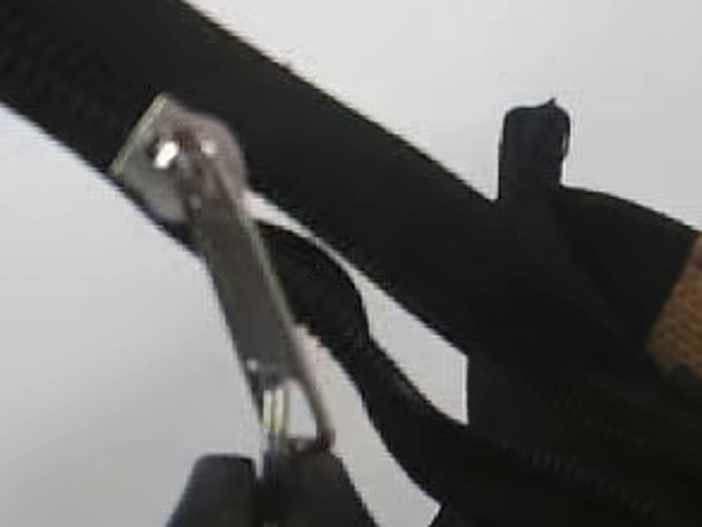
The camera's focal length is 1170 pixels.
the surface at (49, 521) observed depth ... 14 inches
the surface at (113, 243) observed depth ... 16 inches
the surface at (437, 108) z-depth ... 17 inches
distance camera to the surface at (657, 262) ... 7 inches
